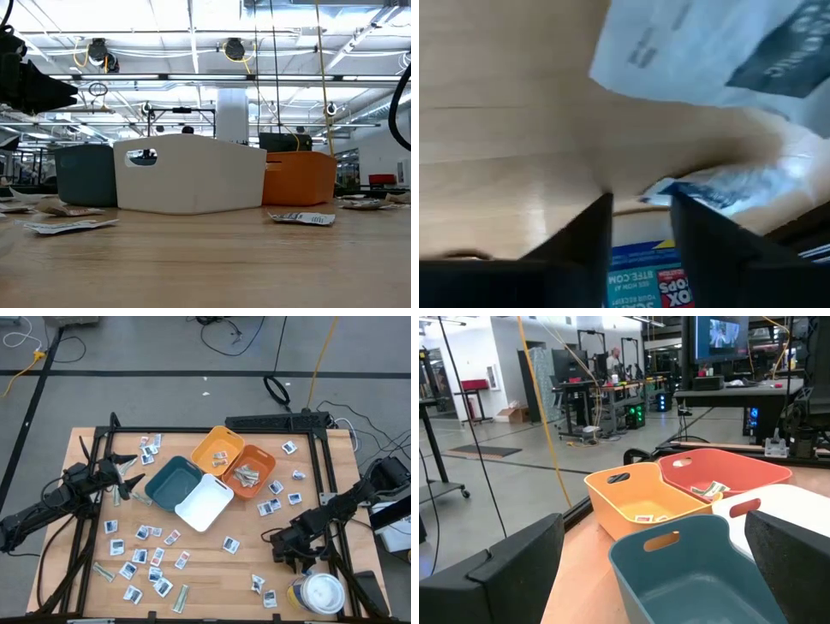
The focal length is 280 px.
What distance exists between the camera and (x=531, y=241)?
14.9 centimetres

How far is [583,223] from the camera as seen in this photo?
0.076 m

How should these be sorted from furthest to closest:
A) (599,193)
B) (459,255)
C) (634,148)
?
(459,255) → (599,193) → (634,148)

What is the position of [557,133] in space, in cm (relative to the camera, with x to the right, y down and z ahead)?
(-1.9, -0.6, 7.8)

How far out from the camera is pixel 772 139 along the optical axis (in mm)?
95

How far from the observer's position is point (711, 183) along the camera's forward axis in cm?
10.5

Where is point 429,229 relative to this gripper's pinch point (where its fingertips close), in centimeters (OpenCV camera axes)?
(-9.3, 1.5, 1.0)

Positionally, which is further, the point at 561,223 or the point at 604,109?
the point at 561,223

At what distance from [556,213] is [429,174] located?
5.2cm

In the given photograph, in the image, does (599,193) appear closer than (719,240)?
No

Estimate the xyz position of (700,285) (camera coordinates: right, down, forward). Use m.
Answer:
(0.021, 0.038, 0.079)

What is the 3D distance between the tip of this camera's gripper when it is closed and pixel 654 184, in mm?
9

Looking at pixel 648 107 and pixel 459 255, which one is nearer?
pixel 648 107

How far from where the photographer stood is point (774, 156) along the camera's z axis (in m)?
0.104

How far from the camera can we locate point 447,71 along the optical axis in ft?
0.184

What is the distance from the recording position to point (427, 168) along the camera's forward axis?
8.1 centimetres

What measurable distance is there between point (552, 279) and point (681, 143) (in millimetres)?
63

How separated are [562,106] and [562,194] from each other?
0.047m

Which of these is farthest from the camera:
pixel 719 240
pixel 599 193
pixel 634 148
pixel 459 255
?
pixel 459 255

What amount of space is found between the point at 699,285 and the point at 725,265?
2.0cm

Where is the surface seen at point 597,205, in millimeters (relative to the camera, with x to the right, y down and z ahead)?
(-9, 17, 90)

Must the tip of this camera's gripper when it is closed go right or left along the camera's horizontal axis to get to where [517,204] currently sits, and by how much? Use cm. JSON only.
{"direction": "left", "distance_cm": 4.9}

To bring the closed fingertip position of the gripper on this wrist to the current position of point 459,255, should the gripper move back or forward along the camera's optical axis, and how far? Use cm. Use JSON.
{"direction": "forward", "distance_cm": 4.2}

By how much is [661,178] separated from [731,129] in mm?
32

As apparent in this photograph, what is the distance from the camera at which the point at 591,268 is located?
2.42 inches

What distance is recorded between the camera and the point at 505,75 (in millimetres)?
59

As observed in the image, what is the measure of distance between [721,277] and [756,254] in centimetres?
1.1
